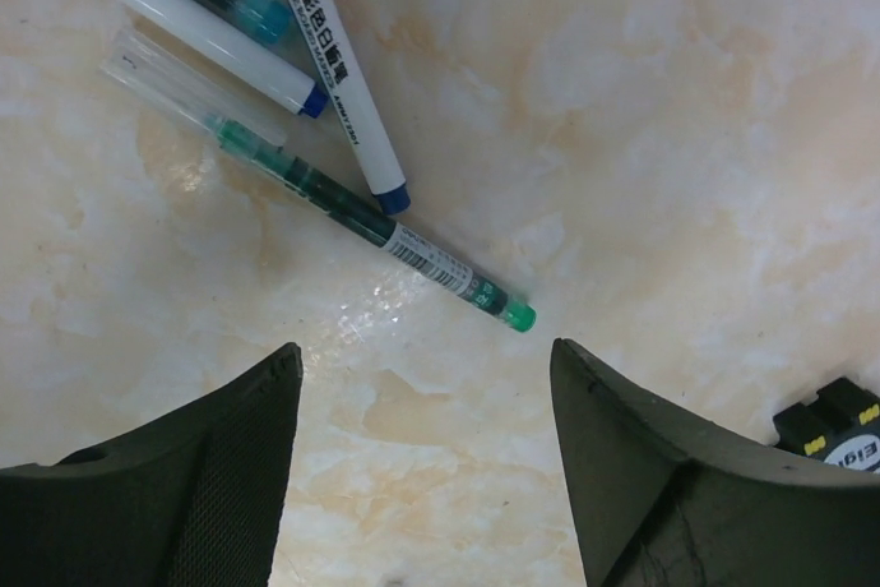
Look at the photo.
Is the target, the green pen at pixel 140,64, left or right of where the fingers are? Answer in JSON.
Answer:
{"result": "left"}
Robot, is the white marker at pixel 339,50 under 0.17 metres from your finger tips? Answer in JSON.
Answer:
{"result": true}
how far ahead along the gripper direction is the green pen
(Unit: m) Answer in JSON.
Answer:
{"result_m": 0.048}
